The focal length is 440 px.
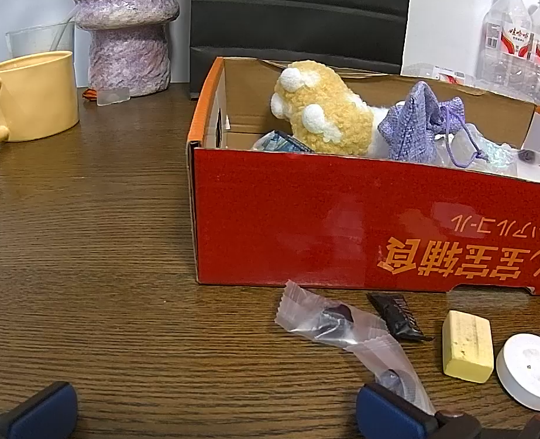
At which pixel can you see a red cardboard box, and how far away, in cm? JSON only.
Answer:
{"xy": [397, 235], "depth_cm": 19.3}

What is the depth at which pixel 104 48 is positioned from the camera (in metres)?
0.480

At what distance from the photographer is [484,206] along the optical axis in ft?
0.608

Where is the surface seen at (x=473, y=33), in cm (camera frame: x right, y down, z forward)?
(31.9, -29.7, 58.7)

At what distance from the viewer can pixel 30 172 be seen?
315mm

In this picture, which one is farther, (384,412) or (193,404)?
(193,404)

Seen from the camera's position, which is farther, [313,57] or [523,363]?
[313,57]

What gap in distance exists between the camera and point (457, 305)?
0.208 m

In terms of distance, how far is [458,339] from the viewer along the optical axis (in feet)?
0.559

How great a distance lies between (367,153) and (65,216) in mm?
206

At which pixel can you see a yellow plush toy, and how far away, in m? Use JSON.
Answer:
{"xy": [321, 115], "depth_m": 0.294}

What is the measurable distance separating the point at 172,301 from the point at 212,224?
0.136 ft

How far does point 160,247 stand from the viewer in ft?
0.760

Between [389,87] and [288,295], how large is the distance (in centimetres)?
26.6

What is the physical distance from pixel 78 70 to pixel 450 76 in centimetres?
50.6

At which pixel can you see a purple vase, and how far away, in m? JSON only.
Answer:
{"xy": [124, 1], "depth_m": 0.439}

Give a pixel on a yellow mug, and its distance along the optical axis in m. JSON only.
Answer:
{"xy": [22, 98], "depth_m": 0.356}

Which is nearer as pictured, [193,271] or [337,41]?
[193,271]

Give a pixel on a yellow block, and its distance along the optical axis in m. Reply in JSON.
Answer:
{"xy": [465, 345], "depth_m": 0.167}

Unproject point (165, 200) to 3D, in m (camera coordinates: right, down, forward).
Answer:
(-0.067, -0.013, 0.279)

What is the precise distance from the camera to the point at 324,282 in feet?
0.678

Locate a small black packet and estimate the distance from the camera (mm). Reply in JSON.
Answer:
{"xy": [397, 317], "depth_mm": 190}

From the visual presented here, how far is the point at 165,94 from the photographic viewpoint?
527mm
